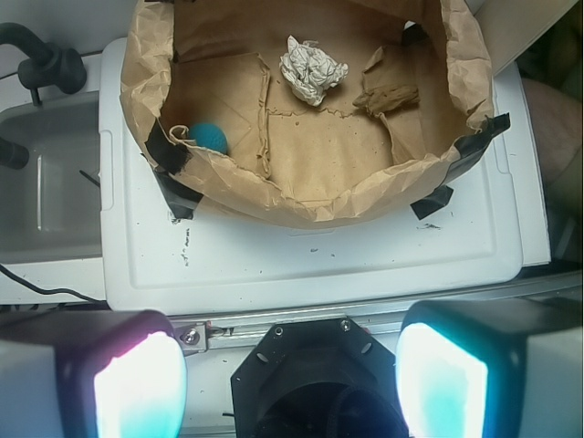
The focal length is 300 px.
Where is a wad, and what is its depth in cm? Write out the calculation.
Location: (310, 69)
Endpoints: (285, 54), (330, 87)
Size in pixels = sqrt((330 - 285)^2 + (87 - 54)^2) = 56 px
Real size ≈ 5.1 cm
Depth = focal length * real size / size in pixels = 300 * 5.1 / 56 = 27.3 cm
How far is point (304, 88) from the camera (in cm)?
27.3
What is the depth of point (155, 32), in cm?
19.1
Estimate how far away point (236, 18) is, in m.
0.271
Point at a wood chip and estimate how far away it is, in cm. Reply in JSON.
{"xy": [388, 97], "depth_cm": 27.7}
